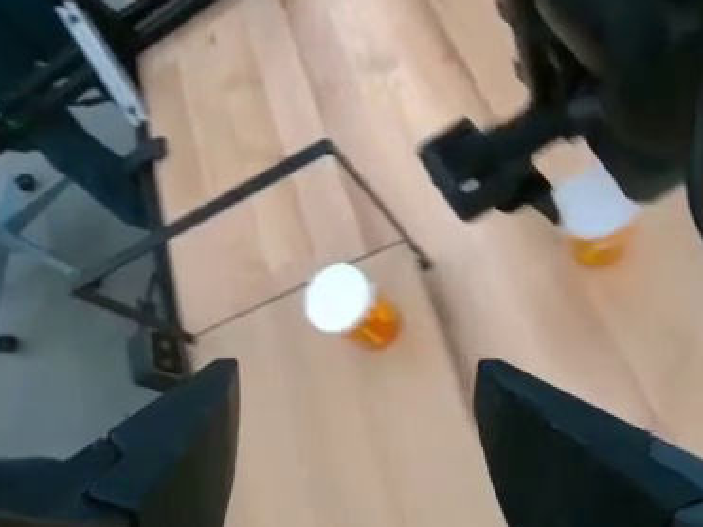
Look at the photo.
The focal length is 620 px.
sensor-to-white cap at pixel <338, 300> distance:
386 mm.
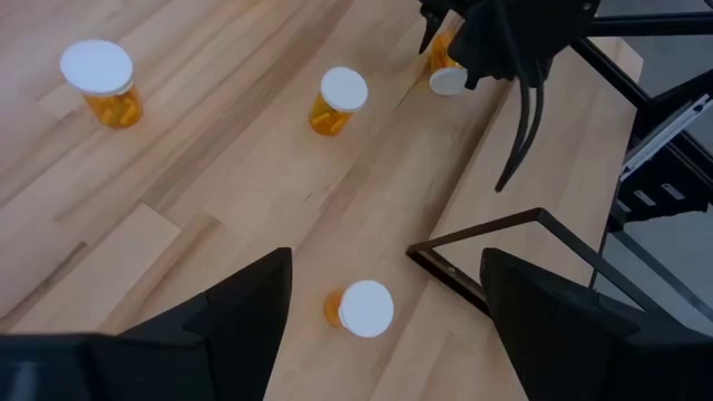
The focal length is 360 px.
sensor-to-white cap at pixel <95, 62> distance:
268 mm.
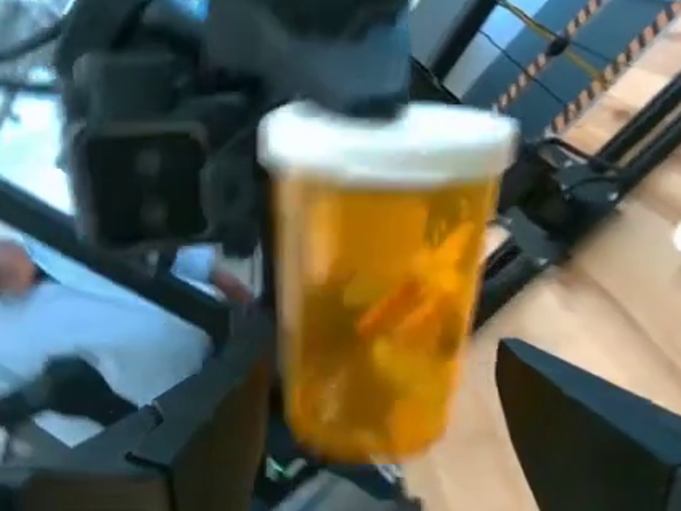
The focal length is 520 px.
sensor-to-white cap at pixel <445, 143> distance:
80 mm.
